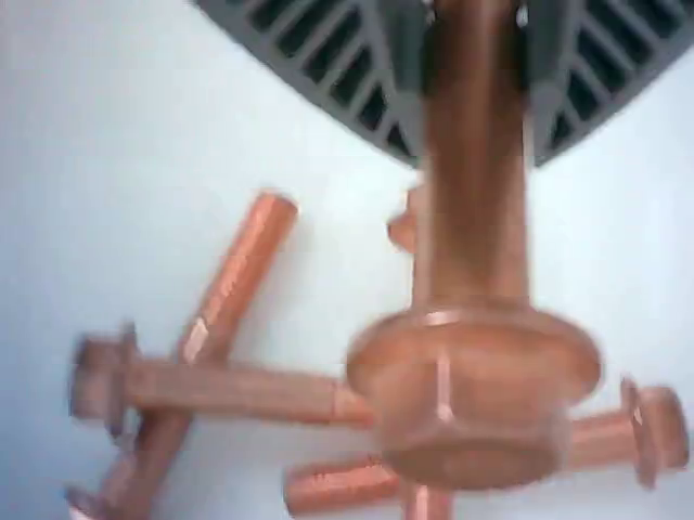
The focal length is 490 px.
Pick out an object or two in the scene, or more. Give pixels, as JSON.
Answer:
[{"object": "bolt", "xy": [475, 249]}]

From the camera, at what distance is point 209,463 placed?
24.4 centimetres

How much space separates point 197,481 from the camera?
0.810 ft
